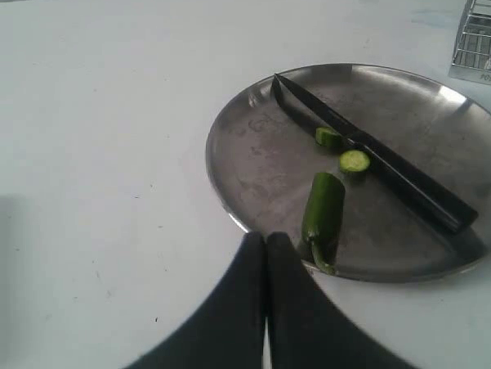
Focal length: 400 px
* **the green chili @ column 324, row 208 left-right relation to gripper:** Right.
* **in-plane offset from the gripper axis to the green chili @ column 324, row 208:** Right: 4 centimetres, then down: 6 centimetres.
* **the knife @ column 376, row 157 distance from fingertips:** 23 centimetres.
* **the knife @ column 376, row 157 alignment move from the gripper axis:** Right: 9 centimetres, then down: 4 centimetres.
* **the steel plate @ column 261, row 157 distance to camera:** 34 centimetres.
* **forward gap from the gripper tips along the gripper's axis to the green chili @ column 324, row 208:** 15 centimetres.
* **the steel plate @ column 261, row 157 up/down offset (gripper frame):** Down: 5 centimetres.
